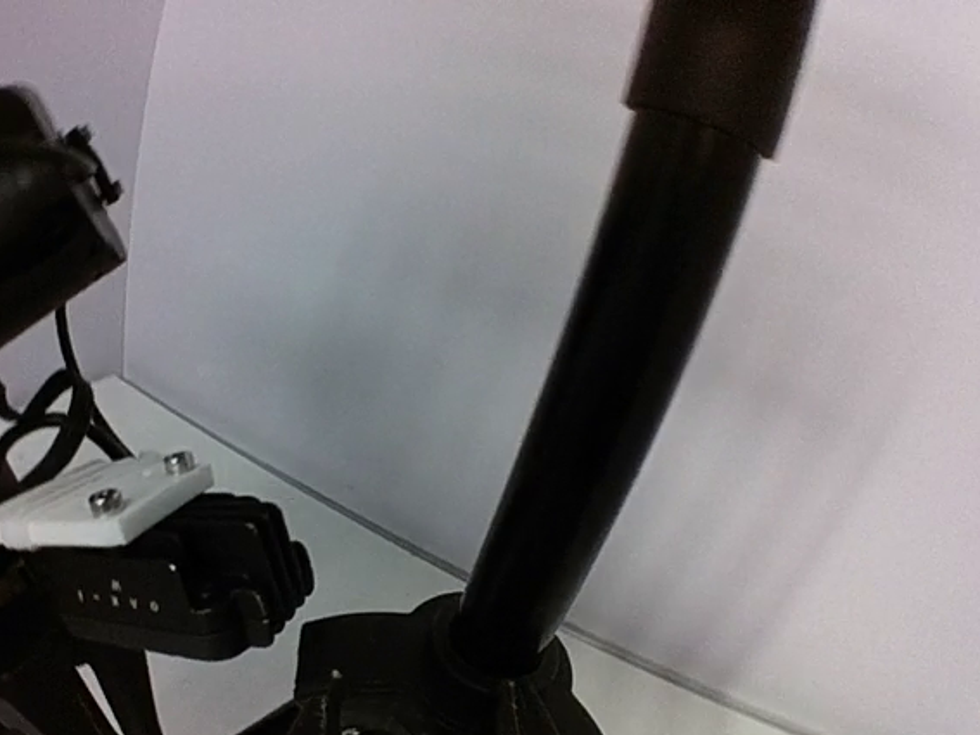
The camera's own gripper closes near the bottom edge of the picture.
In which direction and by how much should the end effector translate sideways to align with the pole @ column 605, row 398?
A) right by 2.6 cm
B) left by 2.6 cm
A
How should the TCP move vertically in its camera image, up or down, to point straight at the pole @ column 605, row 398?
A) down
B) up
B
